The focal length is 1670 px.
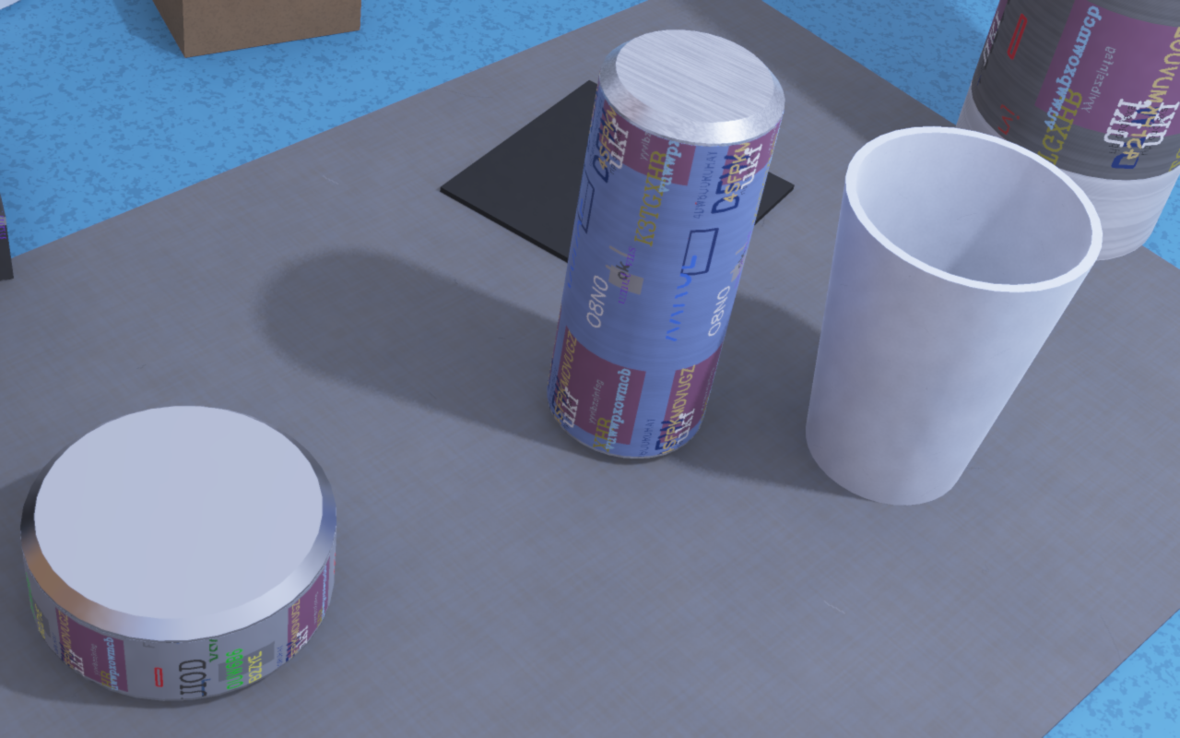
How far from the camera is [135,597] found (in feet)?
1.433

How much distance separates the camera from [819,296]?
617 millimetres

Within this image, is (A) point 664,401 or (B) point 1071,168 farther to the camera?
(B) point 1071,168

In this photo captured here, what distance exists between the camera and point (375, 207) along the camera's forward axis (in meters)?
0.620

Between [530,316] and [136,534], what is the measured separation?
0.181m

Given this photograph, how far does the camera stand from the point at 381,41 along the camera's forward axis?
0.701 meters

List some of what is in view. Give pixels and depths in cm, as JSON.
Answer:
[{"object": "cup", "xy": [926, 326], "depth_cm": 48.3}]

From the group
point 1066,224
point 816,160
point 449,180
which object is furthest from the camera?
point 816,160

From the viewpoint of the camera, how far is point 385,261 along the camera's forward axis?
599 millimetres

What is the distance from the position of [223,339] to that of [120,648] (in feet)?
0.483

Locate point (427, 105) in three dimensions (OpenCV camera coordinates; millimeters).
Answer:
(-65, -105, 670)

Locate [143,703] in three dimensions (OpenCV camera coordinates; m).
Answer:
(-0.121, 0.091, 0.455)

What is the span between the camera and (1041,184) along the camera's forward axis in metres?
0.517

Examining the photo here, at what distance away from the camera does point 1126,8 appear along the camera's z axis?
58.0cm

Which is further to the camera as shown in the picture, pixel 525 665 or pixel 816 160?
pixel 816 160

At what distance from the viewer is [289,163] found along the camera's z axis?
63.1cm

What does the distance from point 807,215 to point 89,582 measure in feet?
1.065

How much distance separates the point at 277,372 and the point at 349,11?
8.13 inches
